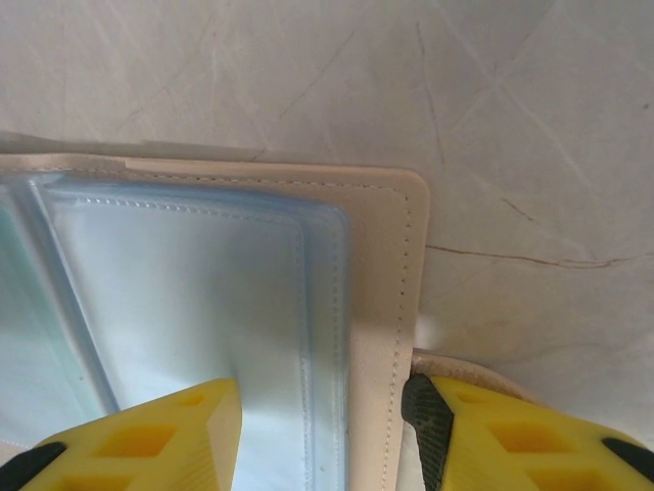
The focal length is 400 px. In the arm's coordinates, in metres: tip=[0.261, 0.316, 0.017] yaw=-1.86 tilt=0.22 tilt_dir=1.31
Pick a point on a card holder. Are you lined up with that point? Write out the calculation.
Card holder: pixel (196, 285)
Where the gripper would land: (329, 394)
Gap right in the picture ≈ -0.029 m
Gap up in the picture ≈ 0.028 m
Picture right, in the arm's axes = (cos(yaw), sin(yaw)) = (cos(-1.86), sin(-1.86)) = (-0.285, -0.958)
Picture up, in the arm's axes = (-sin(yaw), cos(yaw)) = (0.958, -0.285)
Move = gap right × picture right + gap up × picture up = -0.029 × (-0.285, -0.958) + 0.028 × (0.958, -0.285) = (0.035, 0.020) m
New position = tip + move = (0.261, 0.316) + (0.035, 0.020) = (0.296, 0.336) m
Length of the move = √(0.035² + 0.020²) = 0.040 m
Lined up (within 0.02 m)? 0.040 ≥ 0.02, so no
